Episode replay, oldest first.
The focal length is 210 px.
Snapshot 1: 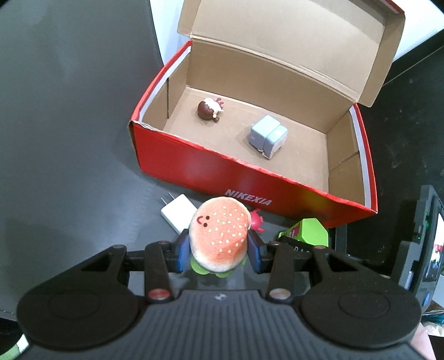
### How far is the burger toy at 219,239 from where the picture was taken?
13.4 cm

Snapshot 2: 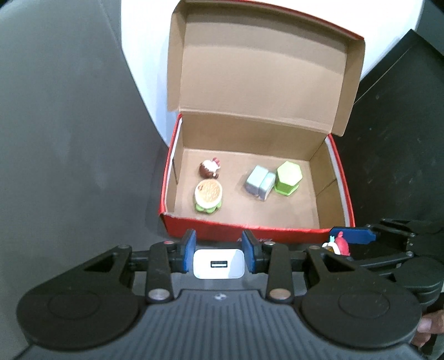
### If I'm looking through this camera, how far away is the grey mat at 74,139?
19.2 cm

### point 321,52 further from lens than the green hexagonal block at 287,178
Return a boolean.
false

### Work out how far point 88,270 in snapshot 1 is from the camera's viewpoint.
7.1 cm

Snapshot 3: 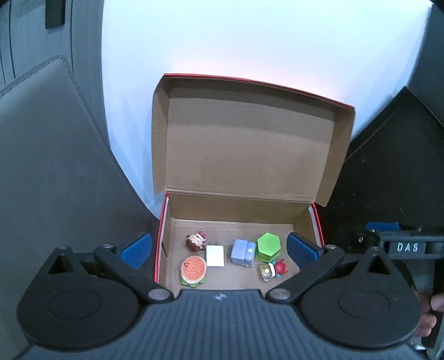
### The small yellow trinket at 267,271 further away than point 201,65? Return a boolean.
true

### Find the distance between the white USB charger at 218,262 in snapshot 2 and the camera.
14.1 cm

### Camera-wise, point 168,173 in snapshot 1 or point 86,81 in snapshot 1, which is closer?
point 86,81 in snapshot 1

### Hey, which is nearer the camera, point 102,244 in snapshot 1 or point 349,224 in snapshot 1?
point 102,244 in snapshot 1

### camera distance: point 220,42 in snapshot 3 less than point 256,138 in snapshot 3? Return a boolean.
true

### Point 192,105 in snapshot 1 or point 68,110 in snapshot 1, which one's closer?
point 68,110 in snapshot 1

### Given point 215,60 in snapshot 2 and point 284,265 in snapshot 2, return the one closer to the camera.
point 284,265 in snapshot 2

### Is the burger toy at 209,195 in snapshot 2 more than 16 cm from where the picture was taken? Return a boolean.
true

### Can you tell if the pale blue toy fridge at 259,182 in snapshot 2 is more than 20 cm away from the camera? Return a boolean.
true

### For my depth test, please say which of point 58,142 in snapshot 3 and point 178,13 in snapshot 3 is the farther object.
point 178,13 in snapshot 3

